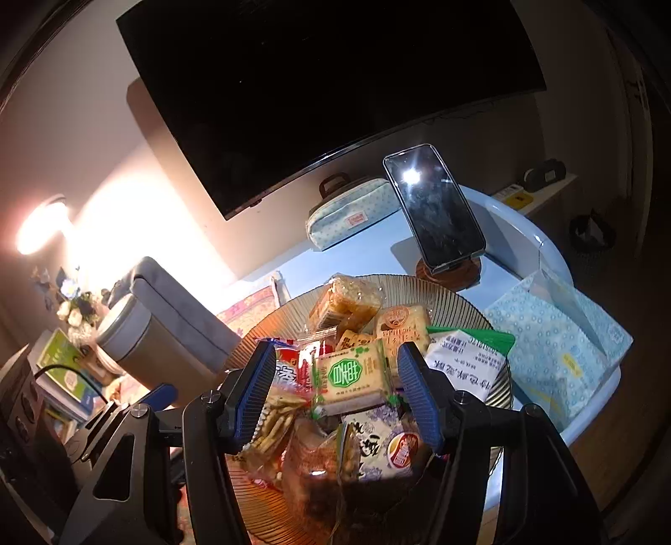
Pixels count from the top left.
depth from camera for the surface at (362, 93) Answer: I'd say 14.5 in.
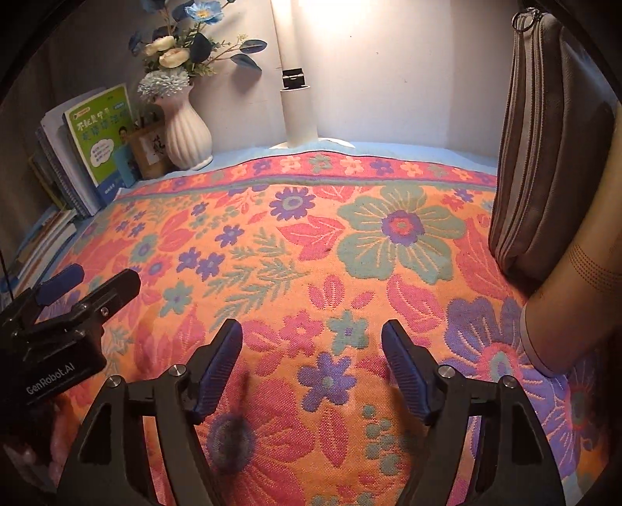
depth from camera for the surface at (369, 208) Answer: I'd say 8.8 in.
